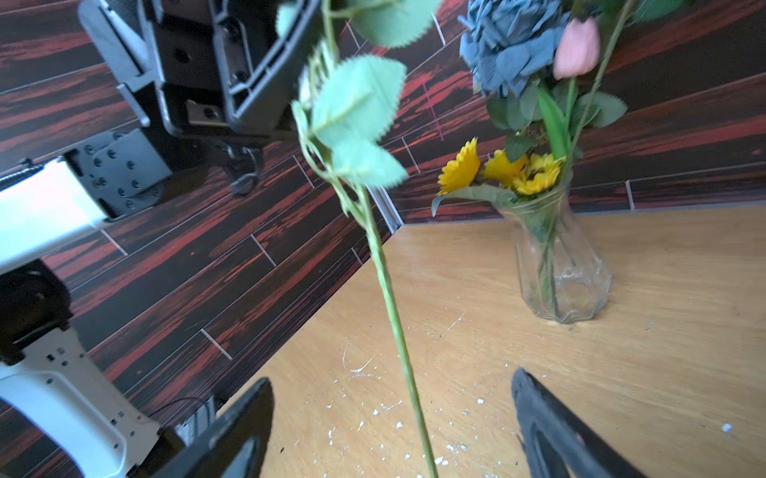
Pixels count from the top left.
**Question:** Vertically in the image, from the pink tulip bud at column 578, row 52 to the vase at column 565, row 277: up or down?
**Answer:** down

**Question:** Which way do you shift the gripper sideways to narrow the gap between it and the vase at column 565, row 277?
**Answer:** right

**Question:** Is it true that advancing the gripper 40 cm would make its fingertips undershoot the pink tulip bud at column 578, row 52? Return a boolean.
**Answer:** false

